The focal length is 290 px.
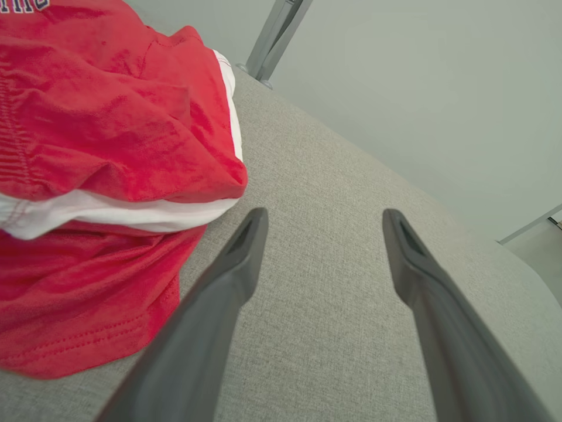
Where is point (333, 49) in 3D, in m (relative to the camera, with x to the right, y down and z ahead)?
(0.115, -0.356, 0.607)

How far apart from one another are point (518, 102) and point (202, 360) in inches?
33.14

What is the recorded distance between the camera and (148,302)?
0.152 m

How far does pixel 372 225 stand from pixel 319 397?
0.563 ft

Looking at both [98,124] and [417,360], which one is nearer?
[98,124]

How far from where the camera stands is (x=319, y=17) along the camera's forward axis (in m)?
0.573

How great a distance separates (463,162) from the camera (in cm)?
72.1

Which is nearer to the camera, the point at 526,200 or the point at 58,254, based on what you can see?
the point at 58,254

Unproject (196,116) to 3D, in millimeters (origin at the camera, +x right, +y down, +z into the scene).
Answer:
(-56, -63, 196)

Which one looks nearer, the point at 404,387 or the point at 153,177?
the point at 153,177

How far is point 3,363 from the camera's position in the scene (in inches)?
4.67

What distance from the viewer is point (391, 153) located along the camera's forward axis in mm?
743

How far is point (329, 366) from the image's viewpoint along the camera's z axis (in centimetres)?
19.3

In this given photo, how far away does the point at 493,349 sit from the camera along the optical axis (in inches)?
2.32

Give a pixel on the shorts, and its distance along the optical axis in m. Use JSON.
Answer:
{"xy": [76, 135], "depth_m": 0.127}

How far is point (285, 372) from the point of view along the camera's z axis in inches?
7.01

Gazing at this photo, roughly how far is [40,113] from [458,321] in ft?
0.523

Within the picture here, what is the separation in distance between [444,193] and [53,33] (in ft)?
2.872
